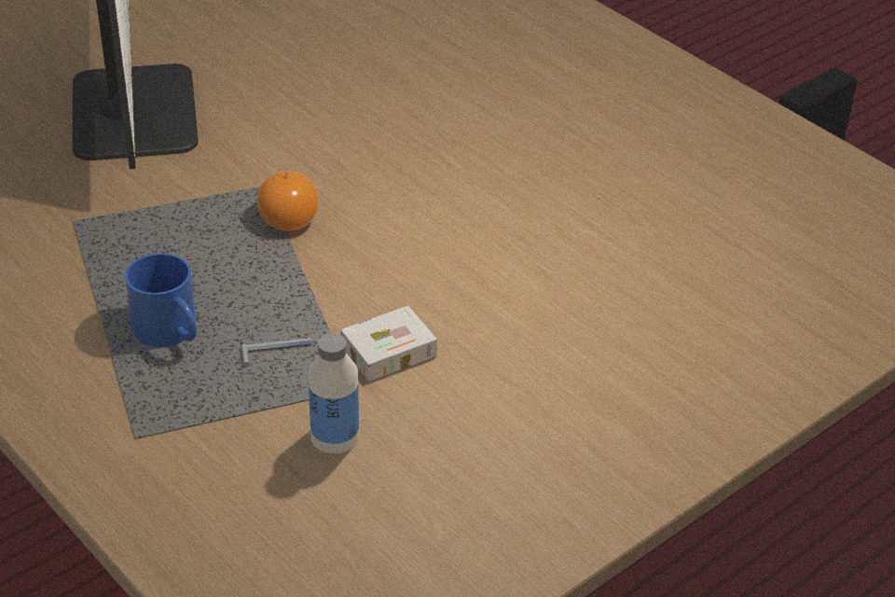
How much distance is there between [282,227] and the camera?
2.03 meters

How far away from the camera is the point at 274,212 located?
2.02m

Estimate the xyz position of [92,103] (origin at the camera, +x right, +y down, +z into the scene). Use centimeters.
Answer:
(-50.0, -27.5, 226.3)

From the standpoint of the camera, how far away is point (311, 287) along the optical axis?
77.91 inches

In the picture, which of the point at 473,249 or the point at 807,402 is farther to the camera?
the point at 473,249

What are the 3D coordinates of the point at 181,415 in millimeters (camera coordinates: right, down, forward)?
(-298, 131, 1800)

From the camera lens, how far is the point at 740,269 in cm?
202.6

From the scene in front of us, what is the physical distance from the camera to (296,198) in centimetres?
201.4

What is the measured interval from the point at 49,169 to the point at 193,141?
195mm

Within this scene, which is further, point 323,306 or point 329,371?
point 323,306

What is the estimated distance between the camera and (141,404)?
5.945 feet

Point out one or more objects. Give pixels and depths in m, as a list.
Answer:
- box (389,342): 1.863 m
- bottle (333,396): 1.708 m

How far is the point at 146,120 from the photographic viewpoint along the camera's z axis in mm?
2232

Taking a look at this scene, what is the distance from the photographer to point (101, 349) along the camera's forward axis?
1884 mm

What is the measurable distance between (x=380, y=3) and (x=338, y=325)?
767 mm

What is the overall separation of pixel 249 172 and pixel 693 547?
3.385 ft

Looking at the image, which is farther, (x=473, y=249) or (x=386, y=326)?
(x=473, y=249)

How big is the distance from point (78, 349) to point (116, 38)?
0.37 metres
